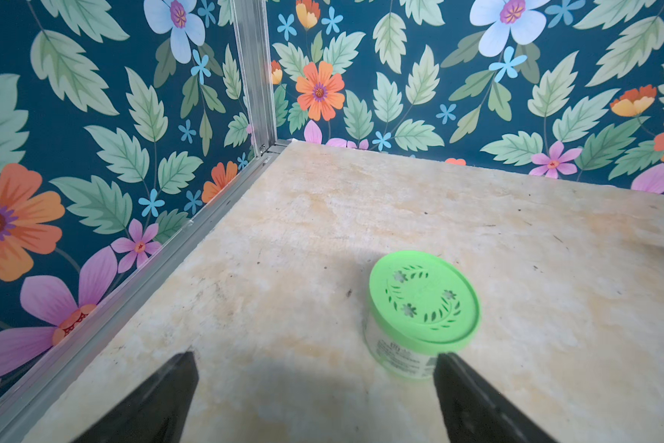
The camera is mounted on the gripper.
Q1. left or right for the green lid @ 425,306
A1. right

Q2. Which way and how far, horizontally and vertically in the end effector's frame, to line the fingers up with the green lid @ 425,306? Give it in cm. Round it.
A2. 7 centimetres right / 3 centimetres down

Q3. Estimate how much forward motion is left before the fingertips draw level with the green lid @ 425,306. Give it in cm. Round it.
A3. 6 centimetres

